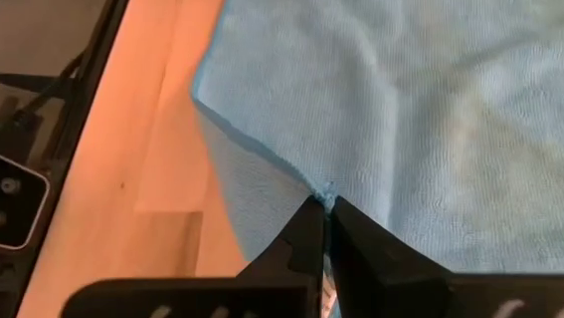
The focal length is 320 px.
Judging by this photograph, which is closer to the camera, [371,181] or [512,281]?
[512,281]

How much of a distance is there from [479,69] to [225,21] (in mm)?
199

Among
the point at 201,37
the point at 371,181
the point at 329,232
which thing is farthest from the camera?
the point at 201,37

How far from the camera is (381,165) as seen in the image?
0.20 metres

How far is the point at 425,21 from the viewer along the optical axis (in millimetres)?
246

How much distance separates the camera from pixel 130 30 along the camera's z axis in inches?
10.79

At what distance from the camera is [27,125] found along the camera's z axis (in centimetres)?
20.4

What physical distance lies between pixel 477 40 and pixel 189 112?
218 mm

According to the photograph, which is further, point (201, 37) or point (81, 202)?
point (201, 37)

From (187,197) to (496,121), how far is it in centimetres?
20.1

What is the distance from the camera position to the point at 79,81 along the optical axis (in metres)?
0.25

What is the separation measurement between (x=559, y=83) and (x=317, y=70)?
16.4cm

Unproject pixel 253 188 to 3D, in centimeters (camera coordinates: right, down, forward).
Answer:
(-1.7, 1.8, 19.5)

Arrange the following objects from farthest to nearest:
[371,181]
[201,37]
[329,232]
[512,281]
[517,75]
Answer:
[201,37] > [517,75] > [371,181] > [329,232] > [512,281]

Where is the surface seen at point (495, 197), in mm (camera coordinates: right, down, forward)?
(122, 22, 178)

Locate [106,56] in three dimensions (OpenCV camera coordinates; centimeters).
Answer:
(-14.0, -8.2, 26.2)

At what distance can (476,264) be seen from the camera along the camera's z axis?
163mm

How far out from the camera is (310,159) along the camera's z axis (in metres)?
0.20

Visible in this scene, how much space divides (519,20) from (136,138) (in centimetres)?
29.6

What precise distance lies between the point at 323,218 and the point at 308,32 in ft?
0.67

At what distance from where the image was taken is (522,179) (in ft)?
0.59

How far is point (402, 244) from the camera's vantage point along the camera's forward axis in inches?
2.77
